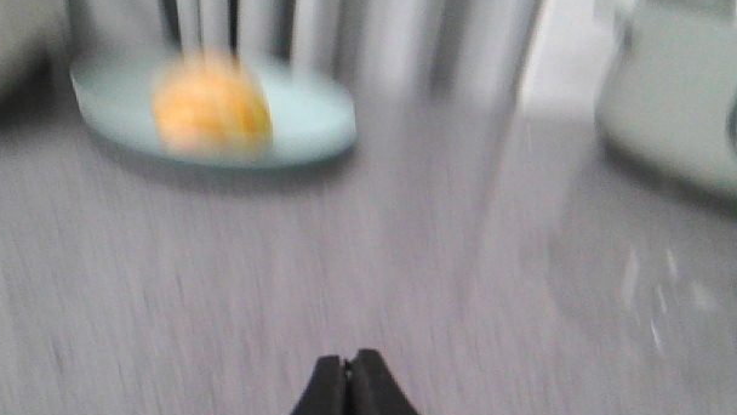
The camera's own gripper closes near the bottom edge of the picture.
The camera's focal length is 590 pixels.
How far forward of the tool tip is the teal plate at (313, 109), along the tool axis (millimeters)?
Along the tool axis, the teal plate sits beyond the tool tip by 421 mm.
Does the teal plate lie on the left-hand or right-hand side of the gripper?
For alignment with the teal plate, the direction of travel is left.
